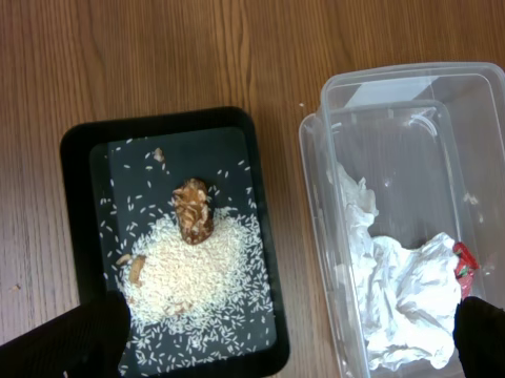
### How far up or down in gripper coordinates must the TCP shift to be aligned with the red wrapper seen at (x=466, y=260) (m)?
0.154 m down

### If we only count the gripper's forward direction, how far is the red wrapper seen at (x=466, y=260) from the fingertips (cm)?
22.1 cm

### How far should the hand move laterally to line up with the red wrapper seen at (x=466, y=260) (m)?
0.183 m right

